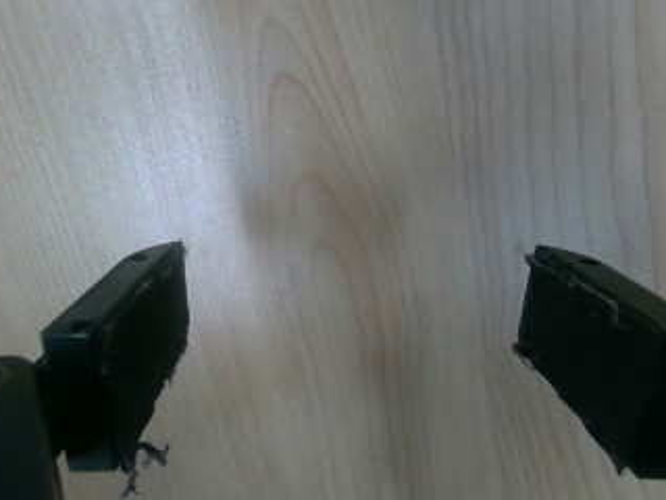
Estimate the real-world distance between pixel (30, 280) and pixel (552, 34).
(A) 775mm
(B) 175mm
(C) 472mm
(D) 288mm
(B)
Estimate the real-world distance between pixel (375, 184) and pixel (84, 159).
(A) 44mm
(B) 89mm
(B)
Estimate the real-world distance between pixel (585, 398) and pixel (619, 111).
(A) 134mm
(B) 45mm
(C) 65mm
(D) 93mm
(D)
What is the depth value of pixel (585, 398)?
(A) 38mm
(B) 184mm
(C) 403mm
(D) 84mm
(D)
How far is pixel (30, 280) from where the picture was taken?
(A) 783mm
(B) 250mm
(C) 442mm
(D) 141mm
(D)
